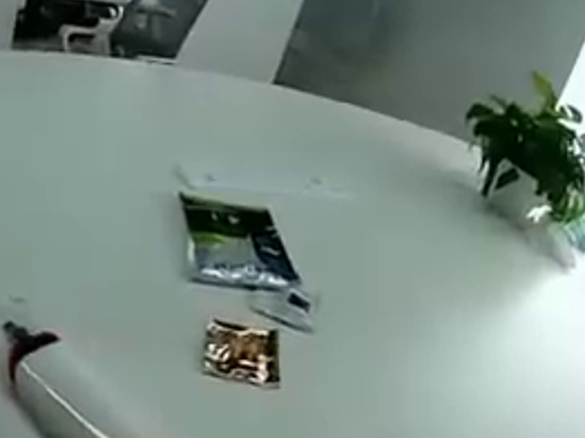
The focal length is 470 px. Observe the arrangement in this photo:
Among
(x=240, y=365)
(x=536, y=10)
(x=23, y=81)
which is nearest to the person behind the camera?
(x=240, y=365)

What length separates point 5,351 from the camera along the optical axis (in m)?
0.27

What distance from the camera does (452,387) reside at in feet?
1.47

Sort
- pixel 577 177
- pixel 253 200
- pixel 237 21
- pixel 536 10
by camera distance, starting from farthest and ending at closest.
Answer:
pixel 237 21, pixel 536 10, pixel 577 177, pixel 253 200

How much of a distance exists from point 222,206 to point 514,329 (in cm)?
44.6

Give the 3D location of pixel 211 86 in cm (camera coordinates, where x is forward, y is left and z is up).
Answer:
(103.8, 17.6, 30.6)

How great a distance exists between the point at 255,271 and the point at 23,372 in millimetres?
268

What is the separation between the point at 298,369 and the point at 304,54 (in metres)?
3.74

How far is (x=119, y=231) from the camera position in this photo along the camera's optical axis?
44.8 centimetres

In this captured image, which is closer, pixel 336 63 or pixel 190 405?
pixel 190 405

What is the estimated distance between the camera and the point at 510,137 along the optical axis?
3.492 feet

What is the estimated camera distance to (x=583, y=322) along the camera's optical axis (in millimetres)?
785

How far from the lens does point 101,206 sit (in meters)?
0.47

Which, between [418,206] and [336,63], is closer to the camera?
[418,206]

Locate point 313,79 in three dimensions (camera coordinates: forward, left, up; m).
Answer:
(3.738, -0.201, 1.135)

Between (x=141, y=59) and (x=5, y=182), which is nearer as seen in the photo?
(x=5, y=182)

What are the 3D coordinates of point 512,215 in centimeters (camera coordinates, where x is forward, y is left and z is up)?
(109.4, -55.6, 2.4)

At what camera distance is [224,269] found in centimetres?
45.8

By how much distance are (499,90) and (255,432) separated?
2.77 metres

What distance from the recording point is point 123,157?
0.58 m

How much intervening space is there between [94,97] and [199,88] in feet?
0.97

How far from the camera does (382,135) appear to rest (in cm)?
125.6

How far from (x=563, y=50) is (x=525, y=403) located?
2493 mm
